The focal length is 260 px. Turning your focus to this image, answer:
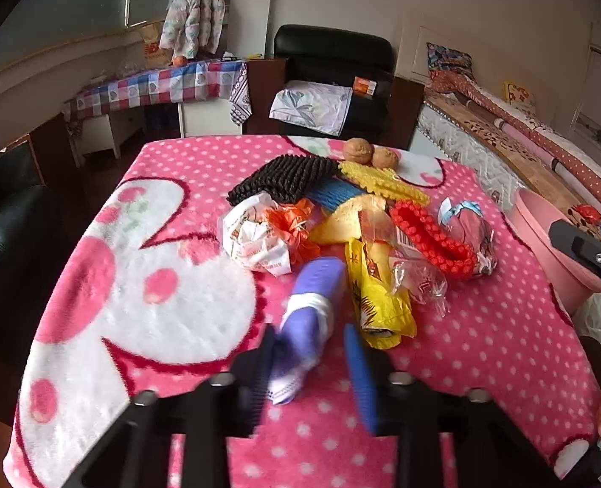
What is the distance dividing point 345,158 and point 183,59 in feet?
4.483

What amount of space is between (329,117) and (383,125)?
30.3 centimetres

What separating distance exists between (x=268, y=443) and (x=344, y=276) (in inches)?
4.21

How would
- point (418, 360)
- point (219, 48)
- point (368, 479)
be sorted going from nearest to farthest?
point (368, 479), point (418, 360), point (219, 48)

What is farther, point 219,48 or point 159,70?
point 219,48

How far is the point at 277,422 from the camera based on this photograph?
114mm

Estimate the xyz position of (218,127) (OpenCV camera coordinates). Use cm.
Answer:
(-47.1, -67.2, 135.1)

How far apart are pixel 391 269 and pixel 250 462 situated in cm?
13.8

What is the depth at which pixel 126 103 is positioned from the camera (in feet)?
3.620

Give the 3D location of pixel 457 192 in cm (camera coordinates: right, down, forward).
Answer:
(22.2, -7.9, 32.1)

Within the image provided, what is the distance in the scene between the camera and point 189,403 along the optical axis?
6.0 cm

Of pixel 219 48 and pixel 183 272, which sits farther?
pixel 219 48

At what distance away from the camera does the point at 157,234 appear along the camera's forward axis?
0.678ft

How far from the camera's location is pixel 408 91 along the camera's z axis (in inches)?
43.76

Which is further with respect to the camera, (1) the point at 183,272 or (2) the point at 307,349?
(1) the point at 183,272

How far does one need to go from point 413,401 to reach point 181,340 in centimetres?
13.5

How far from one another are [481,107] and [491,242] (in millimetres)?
1314

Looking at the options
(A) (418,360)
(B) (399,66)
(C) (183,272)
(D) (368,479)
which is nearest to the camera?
(D) (368,479)

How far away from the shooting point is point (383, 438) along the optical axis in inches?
4.28

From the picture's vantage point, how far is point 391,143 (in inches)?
52.60

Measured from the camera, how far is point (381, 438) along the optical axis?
0.109m

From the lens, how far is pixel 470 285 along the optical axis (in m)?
0.198

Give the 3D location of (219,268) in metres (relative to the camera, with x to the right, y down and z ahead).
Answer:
(-0.060, 0.018, 0.187)
